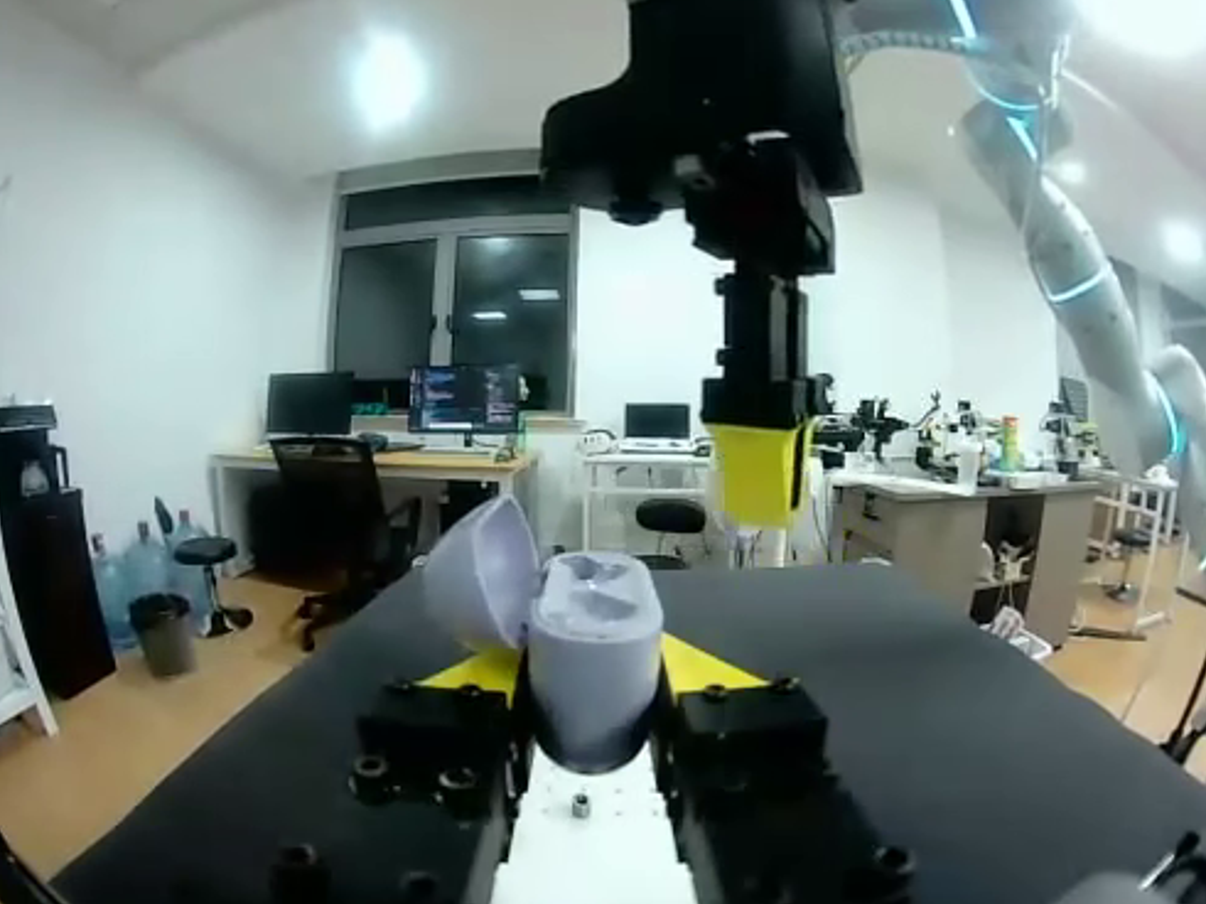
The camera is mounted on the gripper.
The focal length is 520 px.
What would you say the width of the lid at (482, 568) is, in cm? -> approx. 2.5 centimeters
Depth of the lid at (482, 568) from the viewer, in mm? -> approx. 101 millimeters
